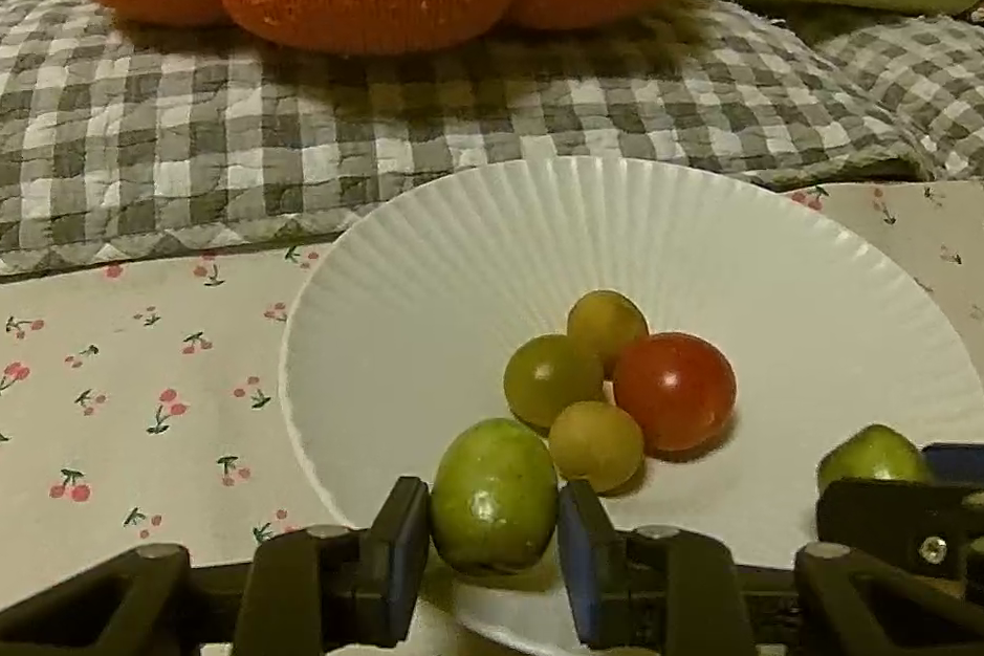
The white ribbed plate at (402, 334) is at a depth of 0.239 m.
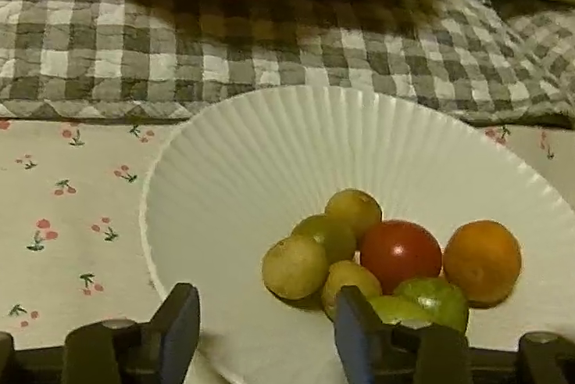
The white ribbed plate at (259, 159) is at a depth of 0.283 m.
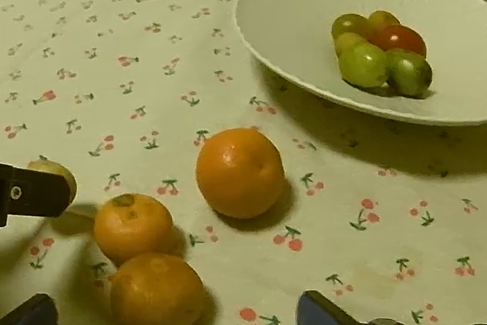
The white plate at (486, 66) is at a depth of 0.253 m.
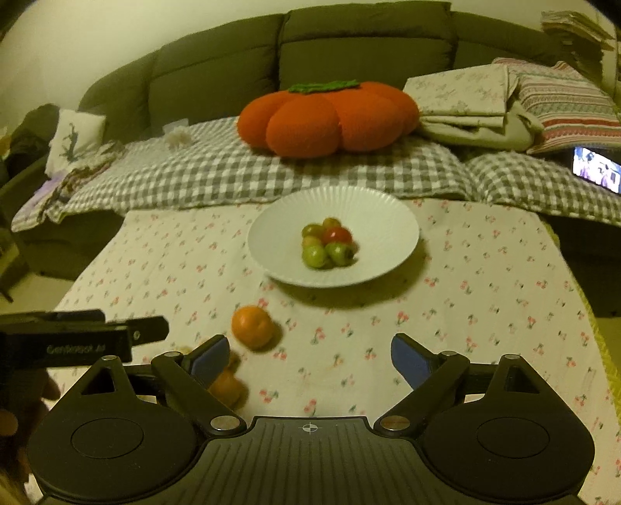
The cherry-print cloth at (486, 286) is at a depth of 0.296 m.
